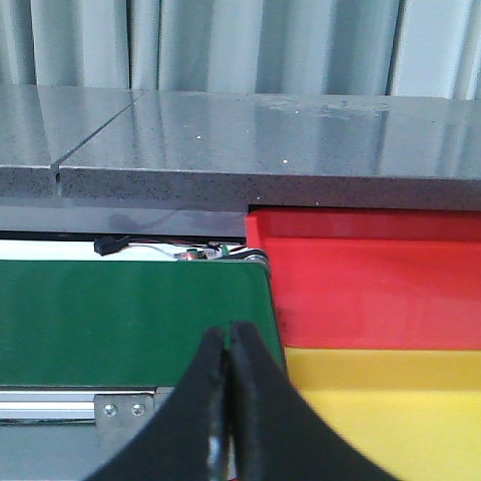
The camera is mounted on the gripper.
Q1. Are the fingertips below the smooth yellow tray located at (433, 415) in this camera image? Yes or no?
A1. No.

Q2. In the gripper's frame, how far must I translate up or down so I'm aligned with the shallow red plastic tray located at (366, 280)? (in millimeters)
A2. The TCP, moving up or down in the gripper's frame to center on the shallow red plastic tray located at (366, 280), needs to go 162 millimeters down.

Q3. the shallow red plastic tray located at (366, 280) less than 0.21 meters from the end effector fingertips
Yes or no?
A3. No.

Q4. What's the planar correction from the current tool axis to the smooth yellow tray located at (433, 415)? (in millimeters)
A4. The alignment correction needed for the smooth yellow tray located at (433, 415) in the gripper frame is 144 millimeters to the right and 178 millimeters down.

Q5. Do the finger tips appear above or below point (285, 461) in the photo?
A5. In the photo, the finger tips are above point (285, 461).

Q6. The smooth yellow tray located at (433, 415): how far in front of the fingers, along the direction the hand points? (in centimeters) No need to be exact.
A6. In the gripper's forward direction, the gap from the tips to the smooth yellow tray located at (433, 415) measures 19 centimeters.

